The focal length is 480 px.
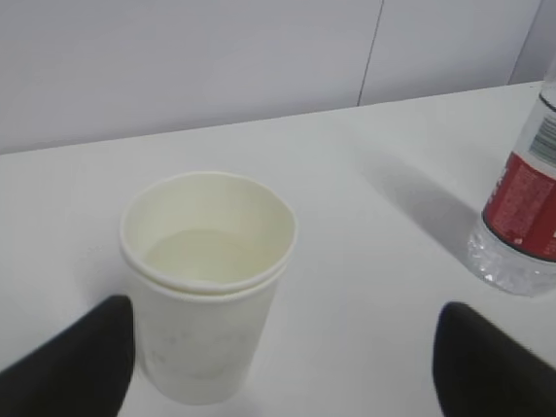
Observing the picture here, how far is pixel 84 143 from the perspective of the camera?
38.9cm

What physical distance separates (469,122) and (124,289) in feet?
1.460

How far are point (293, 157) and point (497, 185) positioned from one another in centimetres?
17.5

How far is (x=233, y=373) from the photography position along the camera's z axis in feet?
0.690

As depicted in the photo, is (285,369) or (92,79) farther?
(92,79)

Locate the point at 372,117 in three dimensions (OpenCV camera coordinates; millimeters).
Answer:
(105, -101, 525)

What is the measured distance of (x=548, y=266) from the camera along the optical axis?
0.958 ft

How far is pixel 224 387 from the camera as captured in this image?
214mm

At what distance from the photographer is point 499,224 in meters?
0.297

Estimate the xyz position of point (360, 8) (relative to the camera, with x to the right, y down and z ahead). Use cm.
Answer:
(8.4, -20.5, 48.5)

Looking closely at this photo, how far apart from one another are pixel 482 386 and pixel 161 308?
0.375ft

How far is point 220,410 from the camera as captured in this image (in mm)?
219

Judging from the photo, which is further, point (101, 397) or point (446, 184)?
point (446, 184)

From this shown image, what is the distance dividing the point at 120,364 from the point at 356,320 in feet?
0.612

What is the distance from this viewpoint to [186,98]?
436mm

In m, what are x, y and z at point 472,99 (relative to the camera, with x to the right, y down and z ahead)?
(0.256, -0.143, 0.625)

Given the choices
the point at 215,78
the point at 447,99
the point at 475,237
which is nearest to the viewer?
the point at 475,237

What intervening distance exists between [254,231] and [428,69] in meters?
0.467

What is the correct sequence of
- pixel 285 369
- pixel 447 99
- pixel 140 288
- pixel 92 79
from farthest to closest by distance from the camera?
1. pixel 447 99
2. pixel 92 79
3. pixel 285 369
4. pixel 140 288

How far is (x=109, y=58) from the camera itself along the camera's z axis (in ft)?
1.244

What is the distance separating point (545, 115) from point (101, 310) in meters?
0.251

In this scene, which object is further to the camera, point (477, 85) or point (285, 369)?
point (477, 85)

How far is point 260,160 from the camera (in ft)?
1.344
